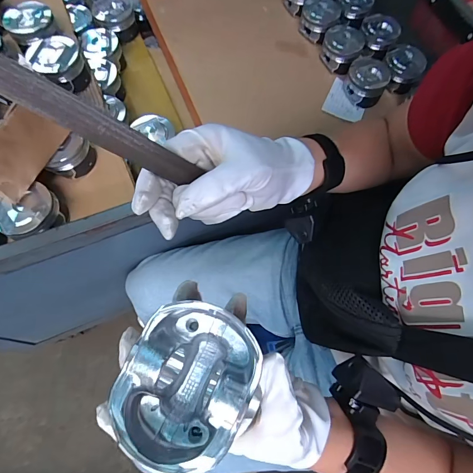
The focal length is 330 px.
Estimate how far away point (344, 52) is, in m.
0.70
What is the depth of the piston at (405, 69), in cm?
70.2
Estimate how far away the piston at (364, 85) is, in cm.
68.7
